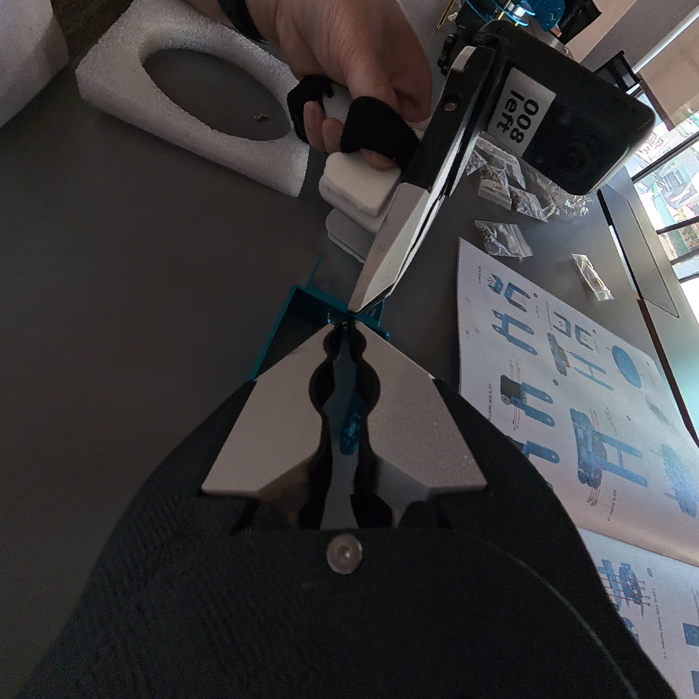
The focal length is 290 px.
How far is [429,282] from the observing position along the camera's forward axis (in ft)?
0.733

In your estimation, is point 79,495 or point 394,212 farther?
point 394,212

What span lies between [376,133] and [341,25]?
5.2 cm

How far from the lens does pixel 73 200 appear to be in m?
0.138

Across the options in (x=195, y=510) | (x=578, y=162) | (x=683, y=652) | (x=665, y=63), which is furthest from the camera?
(x=665, y=63)

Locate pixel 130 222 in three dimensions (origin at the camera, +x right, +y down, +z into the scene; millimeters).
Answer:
(-108, -63, 145)

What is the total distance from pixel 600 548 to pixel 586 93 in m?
0.270

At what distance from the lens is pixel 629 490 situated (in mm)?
211

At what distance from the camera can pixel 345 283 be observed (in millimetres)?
189

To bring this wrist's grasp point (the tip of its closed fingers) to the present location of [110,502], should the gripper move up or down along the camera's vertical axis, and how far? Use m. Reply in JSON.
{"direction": "down", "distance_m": 0.068}

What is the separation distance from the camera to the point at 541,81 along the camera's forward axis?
0.513 ft

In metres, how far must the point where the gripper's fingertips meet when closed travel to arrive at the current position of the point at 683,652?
0.307

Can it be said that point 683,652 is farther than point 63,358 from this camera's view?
Yes

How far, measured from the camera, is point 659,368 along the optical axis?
13.26 inches

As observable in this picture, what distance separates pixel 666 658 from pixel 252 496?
0.978 feet

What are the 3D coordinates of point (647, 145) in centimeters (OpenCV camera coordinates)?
(342.2, -234.2, 337.2)

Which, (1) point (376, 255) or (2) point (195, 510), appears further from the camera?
(1) point (376, 255)

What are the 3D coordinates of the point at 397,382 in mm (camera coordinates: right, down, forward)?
(15, 11, 95)

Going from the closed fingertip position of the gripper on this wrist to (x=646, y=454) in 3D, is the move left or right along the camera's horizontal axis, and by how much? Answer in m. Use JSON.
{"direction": "right", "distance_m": 0.239}

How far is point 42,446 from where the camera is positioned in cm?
10.3

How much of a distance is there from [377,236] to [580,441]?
0.667ft

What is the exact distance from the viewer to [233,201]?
176 mm

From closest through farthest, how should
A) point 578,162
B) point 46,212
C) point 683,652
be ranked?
point 46,212
point 578,162
point 683,652

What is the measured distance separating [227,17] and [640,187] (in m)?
4.909

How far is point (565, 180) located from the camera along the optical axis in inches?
7.07

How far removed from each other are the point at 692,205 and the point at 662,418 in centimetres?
433.9

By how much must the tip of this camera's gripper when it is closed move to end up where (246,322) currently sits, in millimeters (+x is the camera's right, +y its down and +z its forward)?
(-52, -1, -2)
